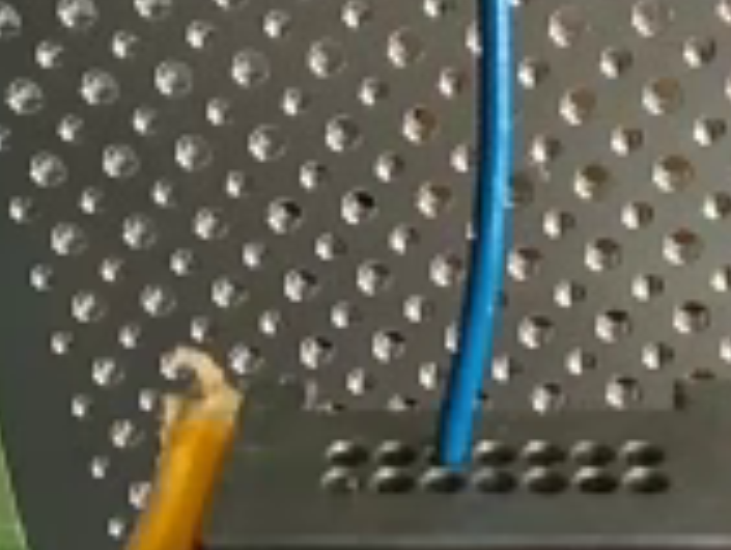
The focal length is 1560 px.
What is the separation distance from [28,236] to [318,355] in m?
0.083

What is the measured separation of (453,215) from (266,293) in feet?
0.183

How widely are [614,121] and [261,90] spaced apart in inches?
3.45

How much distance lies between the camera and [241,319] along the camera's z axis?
41.9cm

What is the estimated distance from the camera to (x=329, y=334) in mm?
416

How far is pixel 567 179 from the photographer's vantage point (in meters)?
0.383

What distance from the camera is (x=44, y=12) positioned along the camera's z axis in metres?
0.391

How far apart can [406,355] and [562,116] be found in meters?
0.079

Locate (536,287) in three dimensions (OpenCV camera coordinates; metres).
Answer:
(0.044, 0.003, 0.398)

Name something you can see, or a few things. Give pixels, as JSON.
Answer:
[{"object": "blue cable", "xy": [495, 101]}, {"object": "metal connector block", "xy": [495, 531]}]

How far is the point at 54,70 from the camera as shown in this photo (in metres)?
0.398

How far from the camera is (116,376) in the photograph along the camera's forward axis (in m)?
0.437

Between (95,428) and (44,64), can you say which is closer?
(44,64)

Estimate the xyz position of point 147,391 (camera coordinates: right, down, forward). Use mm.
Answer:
(-60, 32, 437)

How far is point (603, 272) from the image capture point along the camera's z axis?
15.47 inches

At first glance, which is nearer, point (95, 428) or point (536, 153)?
point (536, 153)

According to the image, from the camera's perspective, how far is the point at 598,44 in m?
0.367
